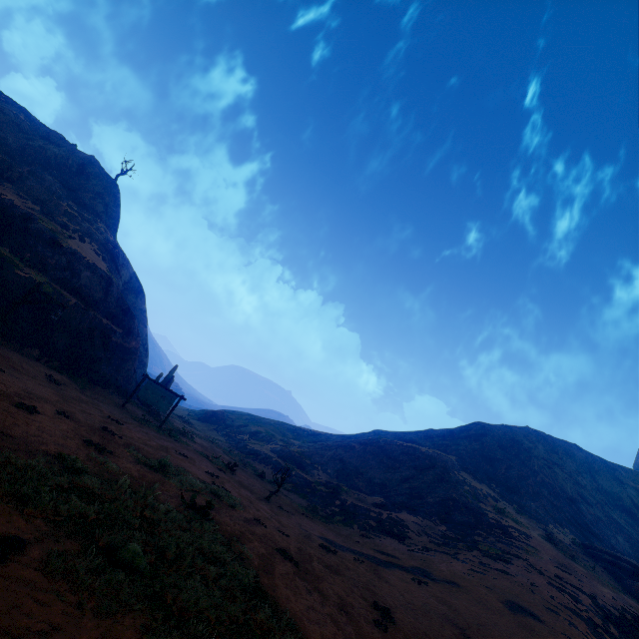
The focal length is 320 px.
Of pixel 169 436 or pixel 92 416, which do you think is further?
pixel 169 436

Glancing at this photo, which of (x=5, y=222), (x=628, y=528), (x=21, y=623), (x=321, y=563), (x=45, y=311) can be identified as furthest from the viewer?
(x=628, y=528)

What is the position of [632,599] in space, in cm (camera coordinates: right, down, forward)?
(2054, 1838, 2097)

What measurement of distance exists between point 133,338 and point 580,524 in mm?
46382

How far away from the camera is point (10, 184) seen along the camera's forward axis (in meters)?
25.0

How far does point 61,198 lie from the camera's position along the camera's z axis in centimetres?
3181

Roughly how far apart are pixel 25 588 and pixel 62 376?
50.8 feet

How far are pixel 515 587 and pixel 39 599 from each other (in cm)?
2003

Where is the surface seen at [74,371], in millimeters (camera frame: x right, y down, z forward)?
(-13570, 2902, 17688)

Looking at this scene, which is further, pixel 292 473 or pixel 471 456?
pixel 471 456

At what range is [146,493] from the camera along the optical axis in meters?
6.51

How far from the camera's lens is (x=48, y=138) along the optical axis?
38.3 metres

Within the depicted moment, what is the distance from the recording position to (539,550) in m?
20.9

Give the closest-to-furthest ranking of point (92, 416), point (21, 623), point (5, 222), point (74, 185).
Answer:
point (21, 623) < point (92, 416) < point (5, 222) < point (74, 185)

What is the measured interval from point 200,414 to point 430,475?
38112 millimetres

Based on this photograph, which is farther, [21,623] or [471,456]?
[471,456]

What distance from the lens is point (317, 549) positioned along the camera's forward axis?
11.5 meters

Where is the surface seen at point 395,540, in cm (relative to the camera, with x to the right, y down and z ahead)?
(476, 1377, 1989)

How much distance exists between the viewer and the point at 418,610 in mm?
10242

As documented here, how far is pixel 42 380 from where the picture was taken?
12.6 metres

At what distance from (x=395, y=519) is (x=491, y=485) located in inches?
740

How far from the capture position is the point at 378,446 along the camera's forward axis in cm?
3741

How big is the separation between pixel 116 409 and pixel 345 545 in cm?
1330
